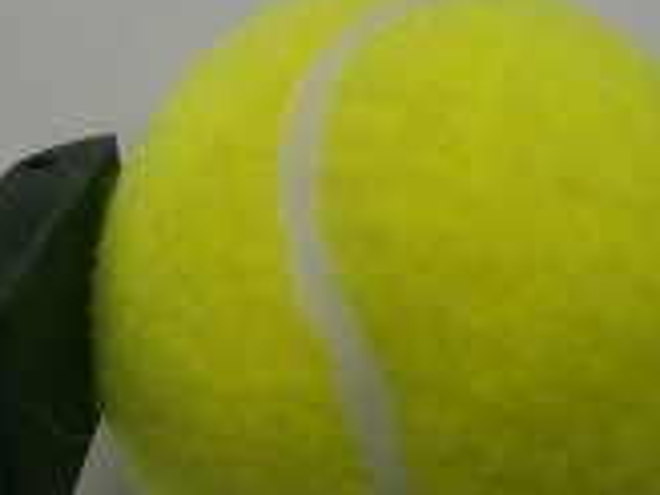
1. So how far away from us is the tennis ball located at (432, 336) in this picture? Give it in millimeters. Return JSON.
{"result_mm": 70}
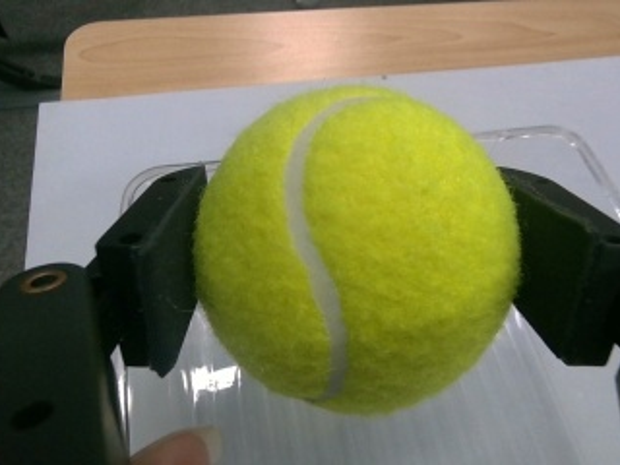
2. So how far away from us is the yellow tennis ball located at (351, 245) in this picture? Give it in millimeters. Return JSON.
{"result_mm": 72}
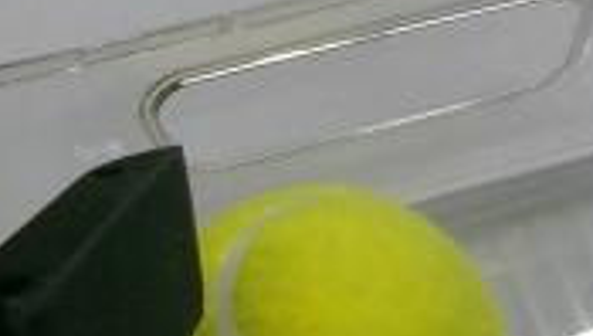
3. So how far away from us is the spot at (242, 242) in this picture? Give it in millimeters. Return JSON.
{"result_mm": 120}
